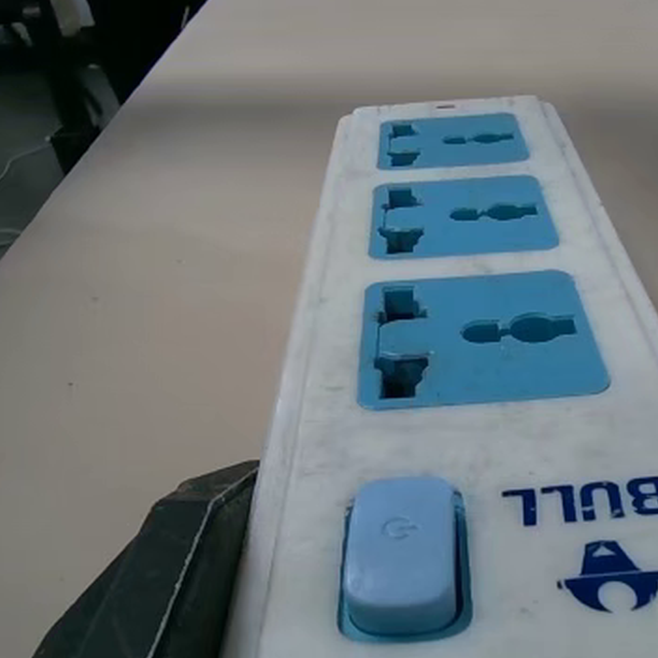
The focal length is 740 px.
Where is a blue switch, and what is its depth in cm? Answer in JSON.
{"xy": [397, 554], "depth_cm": 6.8}
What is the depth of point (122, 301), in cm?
19.6
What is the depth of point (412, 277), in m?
0.118
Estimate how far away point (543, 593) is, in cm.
6.8
